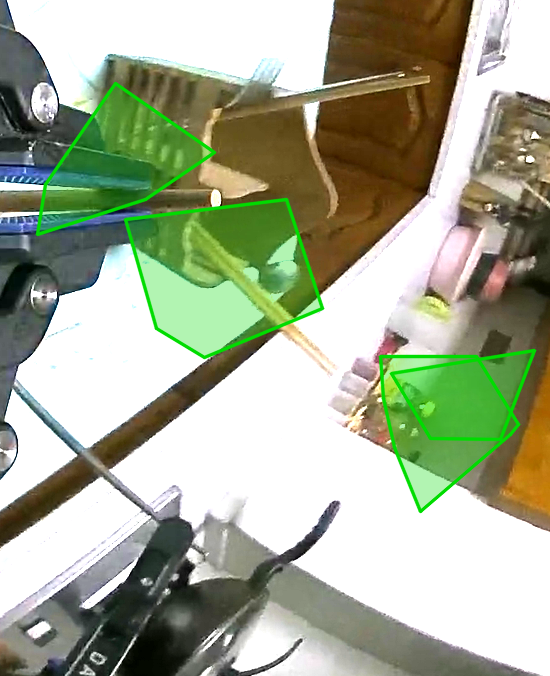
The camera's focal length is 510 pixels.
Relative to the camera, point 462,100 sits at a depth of 111 centimetres.
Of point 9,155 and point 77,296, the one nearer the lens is point 9,155.
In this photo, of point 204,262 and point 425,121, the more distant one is point 425,121.
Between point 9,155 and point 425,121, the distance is 132 centimetres.
